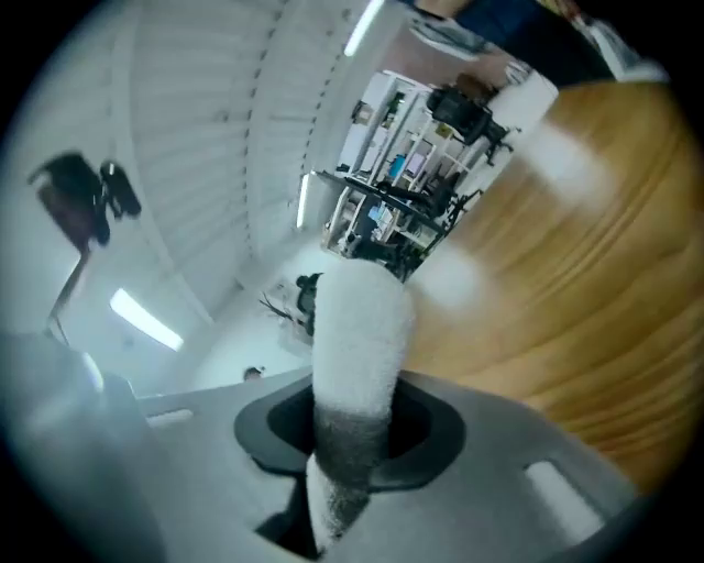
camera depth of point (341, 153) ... 3.63 m.
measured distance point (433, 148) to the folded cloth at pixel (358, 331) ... 2.88 m.
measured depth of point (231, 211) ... 2.06 m.
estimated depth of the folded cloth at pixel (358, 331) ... 0.08 m.
